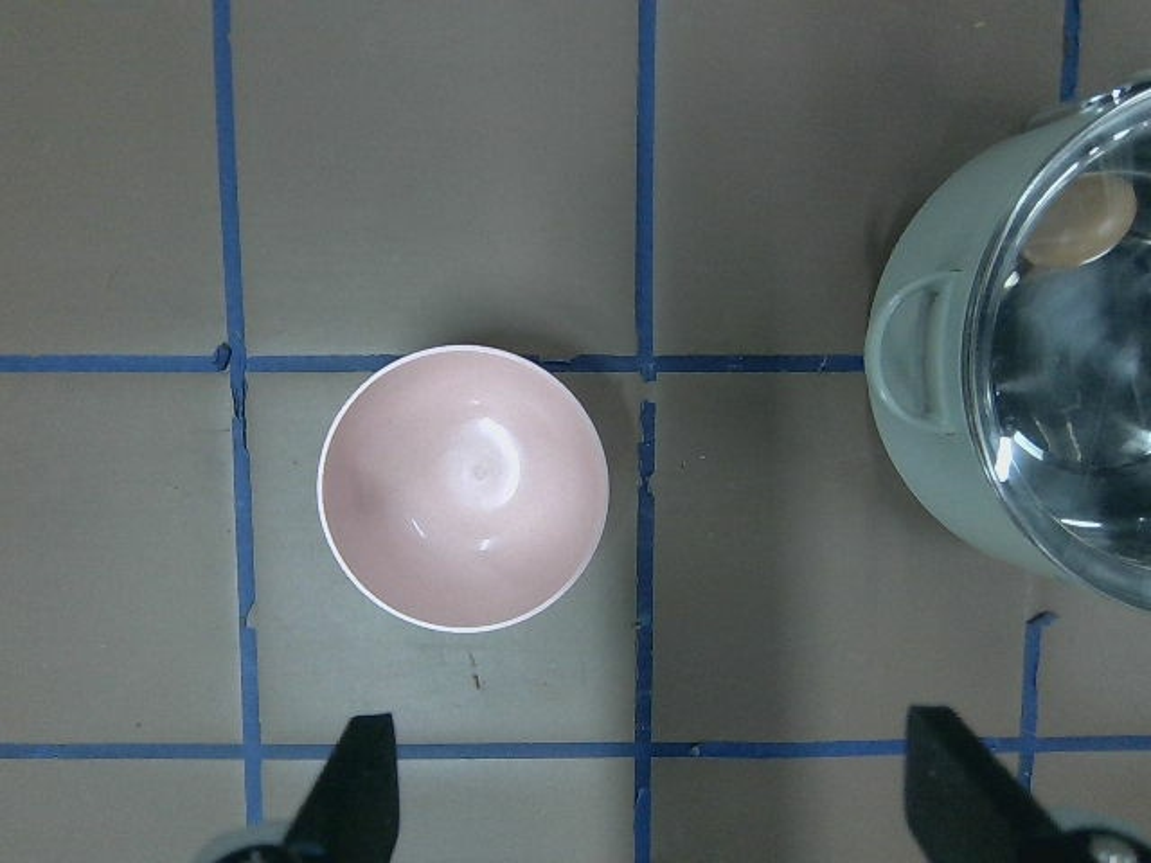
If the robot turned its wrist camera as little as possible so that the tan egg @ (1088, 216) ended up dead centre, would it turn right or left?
right

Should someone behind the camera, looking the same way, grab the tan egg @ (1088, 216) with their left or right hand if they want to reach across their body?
left

